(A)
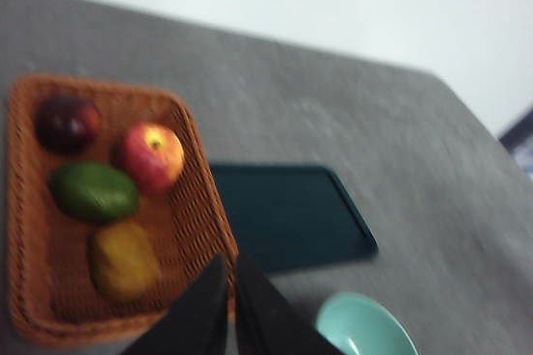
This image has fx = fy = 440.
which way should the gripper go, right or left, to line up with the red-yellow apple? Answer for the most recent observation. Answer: Left
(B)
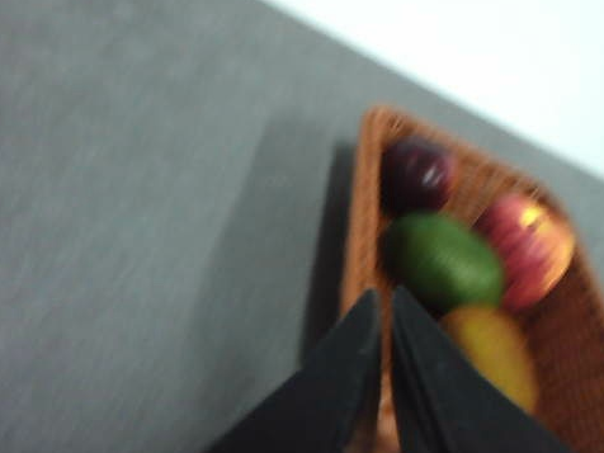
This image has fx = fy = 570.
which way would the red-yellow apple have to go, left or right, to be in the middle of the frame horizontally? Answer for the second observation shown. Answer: Left
